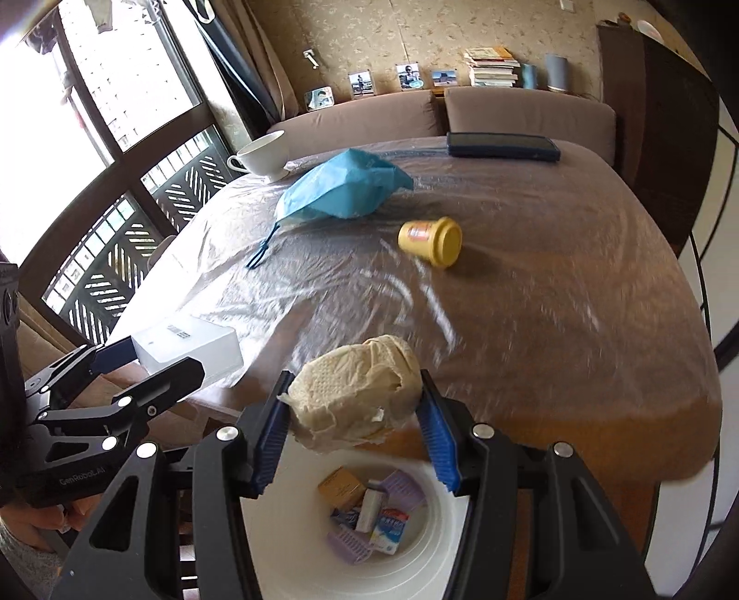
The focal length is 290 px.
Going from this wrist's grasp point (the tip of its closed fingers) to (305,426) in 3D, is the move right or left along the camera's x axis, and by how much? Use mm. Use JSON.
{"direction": "left", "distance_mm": 19}

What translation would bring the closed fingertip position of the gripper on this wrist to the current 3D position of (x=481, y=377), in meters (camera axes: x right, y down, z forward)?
(0.070, 0.001, 0.019)

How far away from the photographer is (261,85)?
1.098 meters

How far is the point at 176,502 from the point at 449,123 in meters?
1.582

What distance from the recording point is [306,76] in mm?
1226

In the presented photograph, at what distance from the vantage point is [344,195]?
225 millimetres

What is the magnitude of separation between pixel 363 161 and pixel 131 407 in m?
0.244

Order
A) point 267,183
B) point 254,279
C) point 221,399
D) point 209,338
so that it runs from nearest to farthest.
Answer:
point 209,338 → point 221,399 → point 254,279 → point 267,183

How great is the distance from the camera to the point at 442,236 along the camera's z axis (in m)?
0.190

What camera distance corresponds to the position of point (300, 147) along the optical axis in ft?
4.449

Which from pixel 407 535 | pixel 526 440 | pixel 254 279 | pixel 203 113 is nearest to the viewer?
pixel 526 440

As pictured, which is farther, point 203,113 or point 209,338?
point 203,113

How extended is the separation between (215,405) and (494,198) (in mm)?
308

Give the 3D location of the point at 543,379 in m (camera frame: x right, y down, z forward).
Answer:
(0.107, 0.039, 0.134)

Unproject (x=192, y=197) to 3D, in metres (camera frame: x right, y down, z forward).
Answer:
(-0.917, -0.633, 1.301)

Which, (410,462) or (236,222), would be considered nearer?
(410,462)

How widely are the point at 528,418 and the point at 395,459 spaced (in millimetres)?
76

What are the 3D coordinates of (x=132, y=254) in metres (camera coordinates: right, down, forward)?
(-1.043, -0.266, 0.996)

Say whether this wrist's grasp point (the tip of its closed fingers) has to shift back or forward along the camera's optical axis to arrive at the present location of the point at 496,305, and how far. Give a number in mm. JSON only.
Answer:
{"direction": "forward", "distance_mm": 44}

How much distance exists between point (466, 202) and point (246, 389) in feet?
0.830

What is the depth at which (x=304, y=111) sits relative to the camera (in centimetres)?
138.0

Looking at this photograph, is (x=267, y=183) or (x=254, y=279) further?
(x=267, y=183)

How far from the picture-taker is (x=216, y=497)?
4.8cm

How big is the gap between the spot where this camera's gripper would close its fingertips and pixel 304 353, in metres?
0.074

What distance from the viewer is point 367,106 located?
111.6cm

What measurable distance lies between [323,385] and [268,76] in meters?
1.681

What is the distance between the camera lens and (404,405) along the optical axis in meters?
0.096
